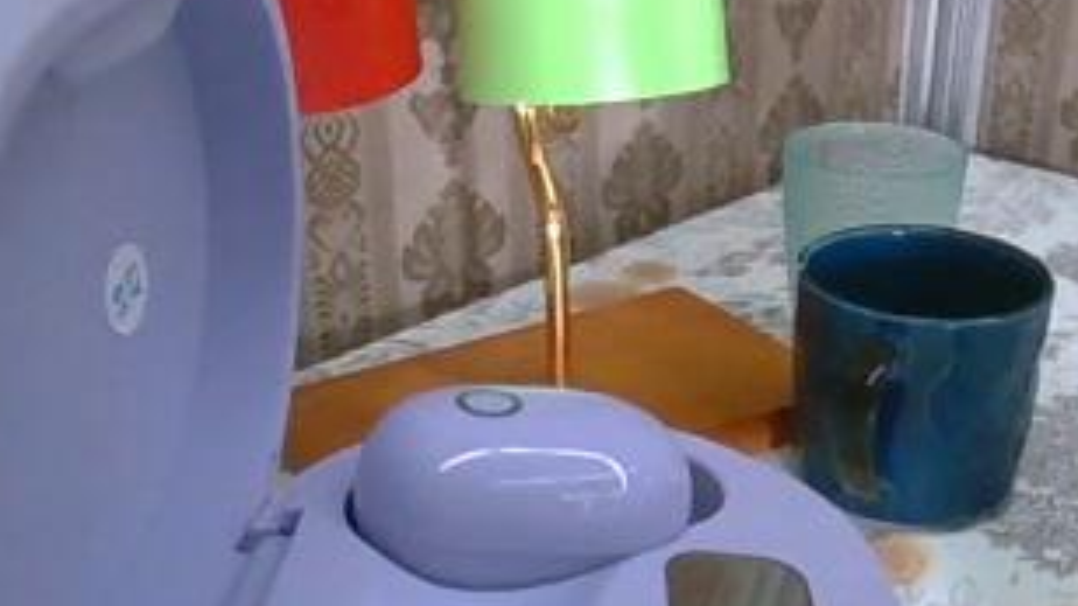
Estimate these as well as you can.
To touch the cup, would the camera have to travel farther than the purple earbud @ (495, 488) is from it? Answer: Yes.
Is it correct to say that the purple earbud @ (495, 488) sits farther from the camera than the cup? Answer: No.
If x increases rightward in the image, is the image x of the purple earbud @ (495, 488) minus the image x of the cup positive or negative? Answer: Negative.
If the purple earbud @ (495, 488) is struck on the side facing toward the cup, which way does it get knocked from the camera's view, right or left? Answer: Left.
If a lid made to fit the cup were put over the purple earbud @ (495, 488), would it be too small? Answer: No.
